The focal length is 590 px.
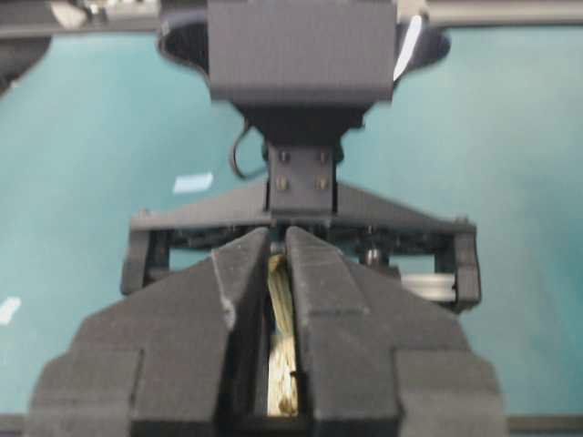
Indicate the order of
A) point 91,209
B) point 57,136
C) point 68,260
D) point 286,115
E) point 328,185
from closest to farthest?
point 286,115 < point 328,185 < point 68,260 < point 91,209 < point 57,136

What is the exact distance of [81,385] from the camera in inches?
3.07

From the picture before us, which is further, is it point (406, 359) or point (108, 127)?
point (108, 127)

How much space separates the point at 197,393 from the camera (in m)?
0.080

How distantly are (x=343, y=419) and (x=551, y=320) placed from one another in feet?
0.886

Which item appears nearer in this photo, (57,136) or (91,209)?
(91,209)

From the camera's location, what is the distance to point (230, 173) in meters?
0.434

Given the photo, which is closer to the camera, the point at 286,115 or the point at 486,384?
the point at 486,384

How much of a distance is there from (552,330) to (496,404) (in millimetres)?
253

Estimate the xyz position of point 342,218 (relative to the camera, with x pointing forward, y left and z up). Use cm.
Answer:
(22.9, -2.1, 0.3)

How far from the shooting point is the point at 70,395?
78 millimetres

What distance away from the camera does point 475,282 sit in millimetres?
230

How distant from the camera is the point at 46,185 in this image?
0.432 meters

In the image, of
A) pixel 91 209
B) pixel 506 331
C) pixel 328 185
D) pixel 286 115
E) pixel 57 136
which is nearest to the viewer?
pixel 286 115

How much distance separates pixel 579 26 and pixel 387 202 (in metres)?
0.551

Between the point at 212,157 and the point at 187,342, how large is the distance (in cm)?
37.9

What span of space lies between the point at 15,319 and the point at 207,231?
151mm

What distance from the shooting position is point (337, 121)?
19.9 cm

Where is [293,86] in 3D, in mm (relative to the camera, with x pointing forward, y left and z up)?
(169, -2, 40)

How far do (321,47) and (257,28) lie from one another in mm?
19

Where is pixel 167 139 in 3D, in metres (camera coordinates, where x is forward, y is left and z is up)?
(0.481, 0.098, 0.071)

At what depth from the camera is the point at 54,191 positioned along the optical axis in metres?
0.425

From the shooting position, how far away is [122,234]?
14.95 inches
